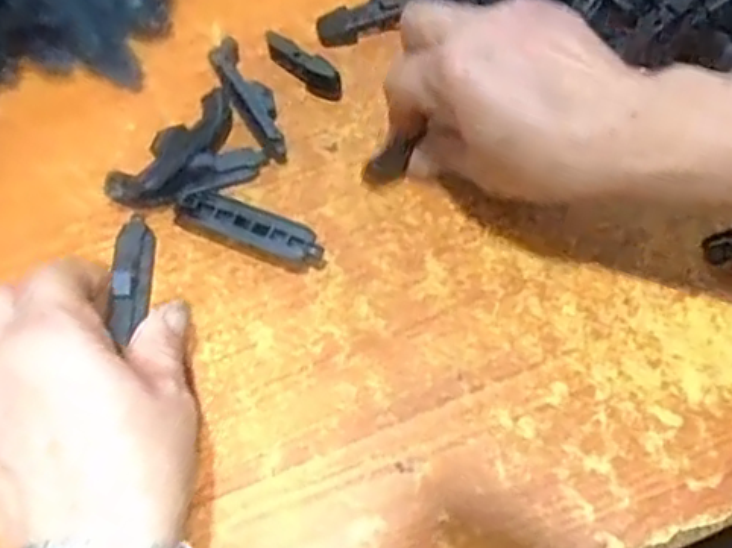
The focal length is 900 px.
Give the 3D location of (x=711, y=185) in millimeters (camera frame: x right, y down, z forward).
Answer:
(127, -32, 327)

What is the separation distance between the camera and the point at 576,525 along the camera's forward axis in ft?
1.178

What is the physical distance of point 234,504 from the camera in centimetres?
37.0

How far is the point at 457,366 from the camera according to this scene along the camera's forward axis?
39.3 cm

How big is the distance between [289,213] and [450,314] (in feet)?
0.300

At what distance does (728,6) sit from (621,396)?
198mm

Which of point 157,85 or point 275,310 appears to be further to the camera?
point 157,85

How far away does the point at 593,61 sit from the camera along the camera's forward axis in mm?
350

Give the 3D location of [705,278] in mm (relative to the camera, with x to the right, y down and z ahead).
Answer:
(155, 2, 407)

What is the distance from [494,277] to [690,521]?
5.19 inches

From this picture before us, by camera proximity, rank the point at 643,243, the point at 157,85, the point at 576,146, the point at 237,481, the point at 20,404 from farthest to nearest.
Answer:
1. the point at 157,85
2. the point at 643,243
3. the point at 237,481
4. the point at 576,146
5. the point at 20,404

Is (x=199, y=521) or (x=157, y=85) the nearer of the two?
(x=199, y=521)

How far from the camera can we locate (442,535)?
35.9 centimetres

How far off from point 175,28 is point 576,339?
0.268 m

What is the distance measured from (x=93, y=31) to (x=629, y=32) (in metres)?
0.273

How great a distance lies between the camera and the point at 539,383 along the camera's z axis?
388 millimetres

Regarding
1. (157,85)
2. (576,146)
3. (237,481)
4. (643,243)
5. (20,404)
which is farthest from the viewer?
(157,85)

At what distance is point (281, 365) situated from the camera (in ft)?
1.303

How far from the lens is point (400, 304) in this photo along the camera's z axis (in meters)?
0.407

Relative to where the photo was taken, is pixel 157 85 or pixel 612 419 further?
pixel 157 85

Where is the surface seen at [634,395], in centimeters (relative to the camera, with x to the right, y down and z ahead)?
(11.5, 5.2, 38.4)

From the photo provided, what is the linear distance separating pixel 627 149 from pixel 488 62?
0.063 m

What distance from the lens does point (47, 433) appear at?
297 mm
